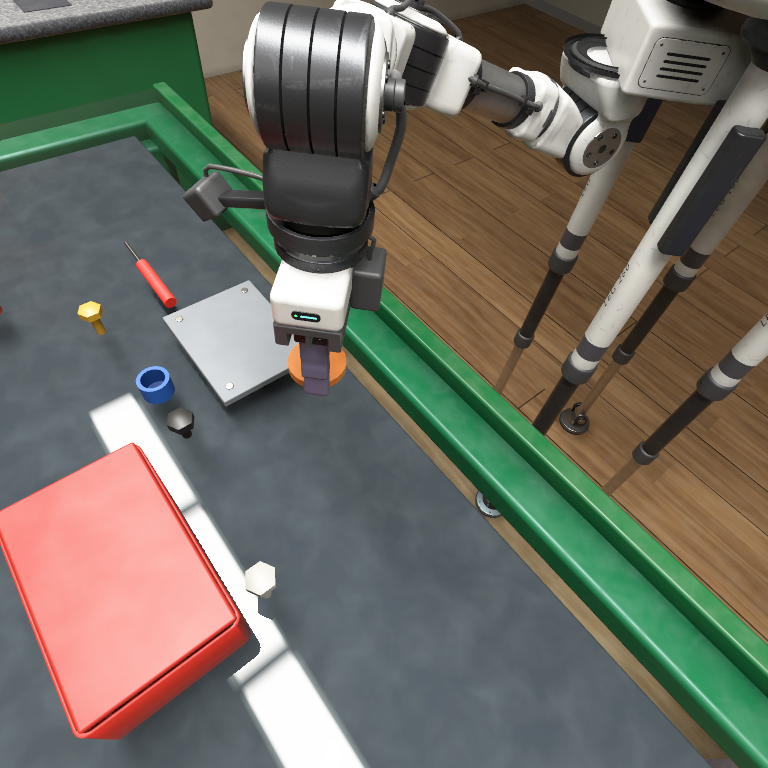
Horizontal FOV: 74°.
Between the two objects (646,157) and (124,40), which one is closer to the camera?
(124,40)

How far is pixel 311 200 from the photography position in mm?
290

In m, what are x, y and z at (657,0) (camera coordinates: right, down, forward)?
(0.337, -0.472, 0.623)

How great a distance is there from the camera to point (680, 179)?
2.195 feet

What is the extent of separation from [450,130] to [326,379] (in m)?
2.75

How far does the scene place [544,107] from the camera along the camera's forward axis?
2.209 ft

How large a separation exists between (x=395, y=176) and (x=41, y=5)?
1.47 meters

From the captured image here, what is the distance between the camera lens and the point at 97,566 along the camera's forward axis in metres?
0.45

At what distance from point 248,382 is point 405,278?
1451 millimetres

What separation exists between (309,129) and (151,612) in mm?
399

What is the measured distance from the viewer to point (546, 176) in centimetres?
255.7

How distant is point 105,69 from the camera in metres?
1.47

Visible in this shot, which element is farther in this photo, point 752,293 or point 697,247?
point 752,293

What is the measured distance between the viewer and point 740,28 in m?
0.59

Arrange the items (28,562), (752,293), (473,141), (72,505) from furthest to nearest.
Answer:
(473,141)
(752,293)
(72,505)
(28,562)

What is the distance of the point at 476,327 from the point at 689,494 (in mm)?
881

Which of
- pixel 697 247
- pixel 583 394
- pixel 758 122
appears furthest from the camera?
pixel 583 394

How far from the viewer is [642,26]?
1.984 feet

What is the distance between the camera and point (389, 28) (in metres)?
0.42

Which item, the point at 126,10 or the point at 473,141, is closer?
the point at 126,10

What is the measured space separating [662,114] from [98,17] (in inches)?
120.71

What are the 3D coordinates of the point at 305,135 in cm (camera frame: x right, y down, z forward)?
(-4.0, -12.6, 25.6)

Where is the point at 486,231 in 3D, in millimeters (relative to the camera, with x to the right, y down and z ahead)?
(456, -678, 2253)
